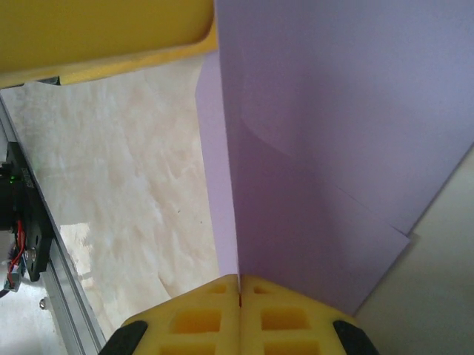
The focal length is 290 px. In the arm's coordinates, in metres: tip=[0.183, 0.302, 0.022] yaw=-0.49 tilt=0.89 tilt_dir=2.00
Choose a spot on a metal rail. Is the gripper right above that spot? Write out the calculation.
Metal rail: at (64, 296)
Where the gripper would land: (263, 282)
Offset right in the image: about -0.224 m
Offset up in the image: about -0.060 m
Image right, in the arm's axes = (cos(yaw), sin(yaw)) = (cos(-0.49), sin(-0.49)) = (0.882, -0.471)
Image up, in the arm's axes = (-sin(yaw), cos(yaw)) = (0.471, 0.882)
Move = offset right * image right + offset up * image up = -0.224 * (0.882, -0.471) + (-0.060) * (0.471, 0.882) = (-0.226, 0.053) m
Goal = tip + move = (0.183, 0.302) + (-0.226, 0.053) = (-0.043, 0.355) m
Length of the move = sqrt((-0.226)^2 + 0.053^2) = 0.232 m
Lined up (within 0.02 m)? 0.232 >= 0.02, so no
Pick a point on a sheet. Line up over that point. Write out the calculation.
Sheet: at (334, 111)
Where the gripper would land: (263, 282)
Offset right in the image: about 0.029 m
Offset up in the image: about 0.055 m
Image right, in the arm's axes = (cos(yaw), sin(yaw)) = (cos(-0.49), sin(-0.49)) = (0.882, -0.471)
Image up, in the arm's axes = (-sin(yaw), cos(yaw)) = (0.471, 0.882)
Move = offset right * image right + offset up * image up = 0.029 * (0.882, -0.471) + 0.055 * (0.471, 0.882) = (0.051, 0.035) m
Goal = tip + move = (0.183, 0.302) + (0.051, 0.035) = (0.234, 0.337) m
Length of the move = sqrt(0.051^2 + 0.035^2) = 0.062 m
Lined up to begin with (within 0.02 m)? 0.062 >= 0.02, so no
